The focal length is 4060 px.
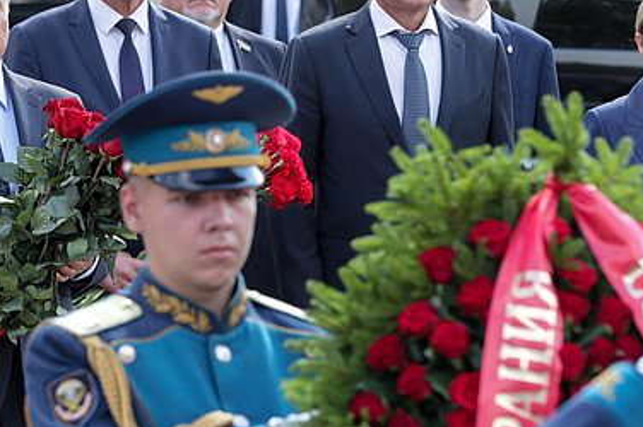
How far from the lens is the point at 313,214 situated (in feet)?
41.7

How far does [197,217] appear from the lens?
6936mm

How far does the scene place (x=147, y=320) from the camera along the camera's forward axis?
23.2 ft

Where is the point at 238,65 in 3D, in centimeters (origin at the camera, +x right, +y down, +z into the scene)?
(-28, -50, 1370)

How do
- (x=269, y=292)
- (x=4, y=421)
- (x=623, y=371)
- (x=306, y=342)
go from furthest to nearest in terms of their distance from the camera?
(x=269, y=292), (x=4, y=421), (x=306, y=342), (x=623, y=371)

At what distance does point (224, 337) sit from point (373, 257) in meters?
0.68

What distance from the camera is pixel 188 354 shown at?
701 centimetres

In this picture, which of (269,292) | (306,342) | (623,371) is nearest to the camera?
(623,371)

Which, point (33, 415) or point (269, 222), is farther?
point (269, 222)

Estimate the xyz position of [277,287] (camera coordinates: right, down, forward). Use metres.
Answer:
(-0.14, 0.24, 12.90)

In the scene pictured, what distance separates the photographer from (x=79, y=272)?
1065 centimetres

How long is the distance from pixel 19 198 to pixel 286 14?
13078mm

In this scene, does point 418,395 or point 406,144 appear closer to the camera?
point 418,395

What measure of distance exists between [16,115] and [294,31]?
11998 millimetres

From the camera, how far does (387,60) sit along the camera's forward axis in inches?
508

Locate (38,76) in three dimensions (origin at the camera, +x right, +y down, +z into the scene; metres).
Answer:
(-0.88, -0.43, 12.59)

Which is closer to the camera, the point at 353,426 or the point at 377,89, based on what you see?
the point at 353,426

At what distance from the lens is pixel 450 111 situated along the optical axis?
1271 centimetres

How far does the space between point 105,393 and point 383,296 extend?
2.27 feet

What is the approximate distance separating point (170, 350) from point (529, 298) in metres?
1.03

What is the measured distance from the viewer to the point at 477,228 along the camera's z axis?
6.28m

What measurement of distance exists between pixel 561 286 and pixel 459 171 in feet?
0.87

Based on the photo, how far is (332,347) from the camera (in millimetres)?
6441
